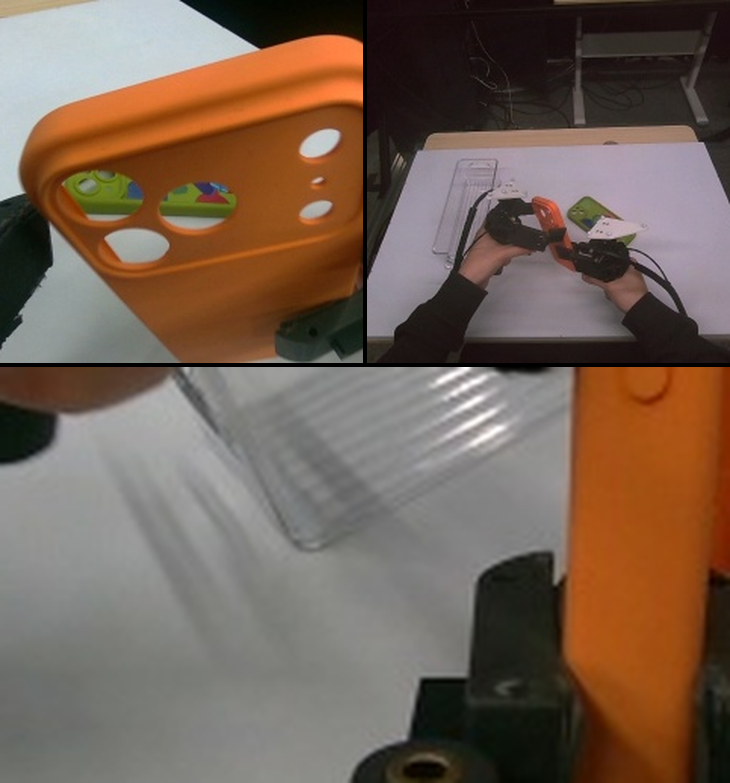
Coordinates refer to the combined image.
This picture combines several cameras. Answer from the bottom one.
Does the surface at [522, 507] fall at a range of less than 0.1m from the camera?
no
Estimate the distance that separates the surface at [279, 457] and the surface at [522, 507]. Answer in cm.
7.1
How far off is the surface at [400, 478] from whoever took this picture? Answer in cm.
27.8
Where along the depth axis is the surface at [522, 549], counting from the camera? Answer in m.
0.240
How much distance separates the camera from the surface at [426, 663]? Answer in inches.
8.7
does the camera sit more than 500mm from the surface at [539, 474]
no
